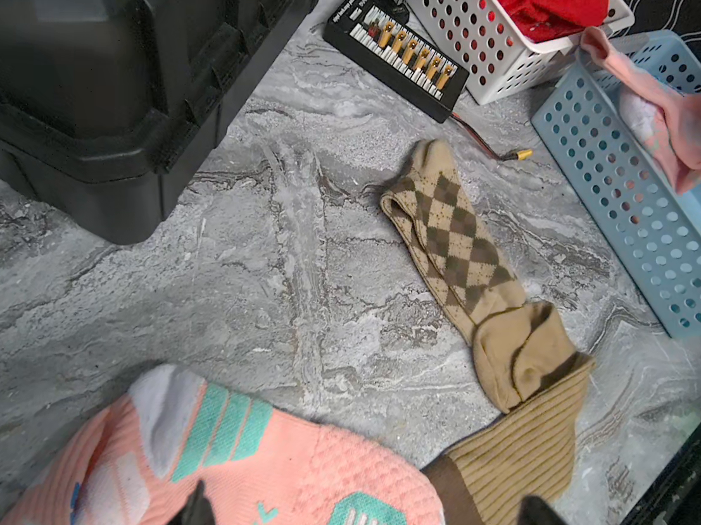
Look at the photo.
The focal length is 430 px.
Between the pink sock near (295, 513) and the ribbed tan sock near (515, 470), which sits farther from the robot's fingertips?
the ribbed tan sock
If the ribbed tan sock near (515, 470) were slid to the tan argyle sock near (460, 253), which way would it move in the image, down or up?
up
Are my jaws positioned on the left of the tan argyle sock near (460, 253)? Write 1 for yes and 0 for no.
1
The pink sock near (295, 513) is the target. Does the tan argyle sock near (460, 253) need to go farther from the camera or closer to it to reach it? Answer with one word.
closer
